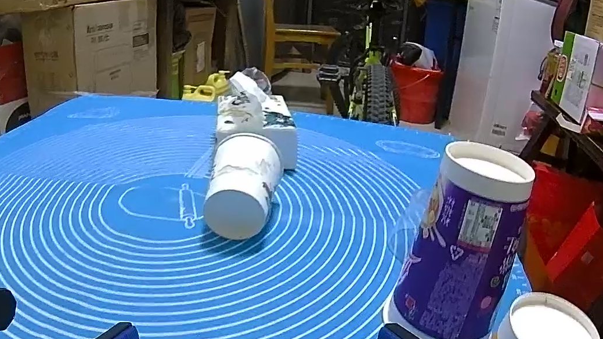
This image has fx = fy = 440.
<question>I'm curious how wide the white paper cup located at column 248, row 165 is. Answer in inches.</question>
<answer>2 in</answer>
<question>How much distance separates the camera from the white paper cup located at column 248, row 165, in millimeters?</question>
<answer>Depth: 355 mm.</answer>
